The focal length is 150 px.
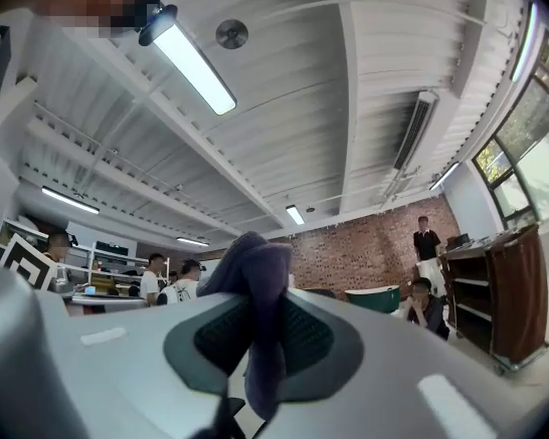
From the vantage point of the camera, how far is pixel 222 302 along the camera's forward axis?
76 millimetres

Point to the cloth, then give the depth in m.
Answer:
(255, 304), 0.093 m

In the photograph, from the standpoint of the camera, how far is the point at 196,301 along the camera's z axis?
7.2 centimetres

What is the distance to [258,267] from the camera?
92mm

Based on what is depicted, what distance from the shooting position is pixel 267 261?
0.305 feet

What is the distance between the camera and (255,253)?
3.63 inches

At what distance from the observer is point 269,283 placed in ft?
0.303

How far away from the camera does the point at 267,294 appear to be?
92 mm

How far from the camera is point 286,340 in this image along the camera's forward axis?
3.69 inches
